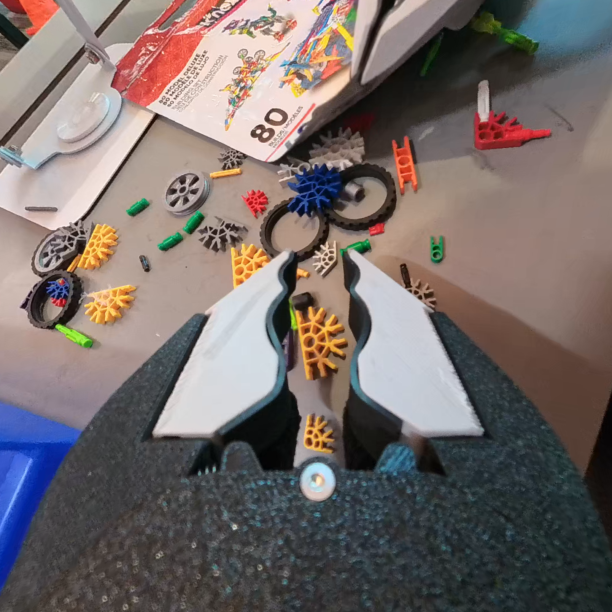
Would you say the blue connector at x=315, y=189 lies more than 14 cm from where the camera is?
Yes.
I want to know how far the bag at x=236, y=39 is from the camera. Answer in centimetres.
Its depth is about 26.8 cm.
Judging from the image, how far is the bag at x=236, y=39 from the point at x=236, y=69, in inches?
About 1.4 in, straight-line.
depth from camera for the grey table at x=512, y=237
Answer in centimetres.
It's 14.7 cm away.
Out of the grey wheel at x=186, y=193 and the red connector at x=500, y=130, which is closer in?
It looks like the red connector is nearer.
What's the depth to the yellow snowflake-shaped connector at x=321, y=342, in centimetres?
That's 16.0 cm.
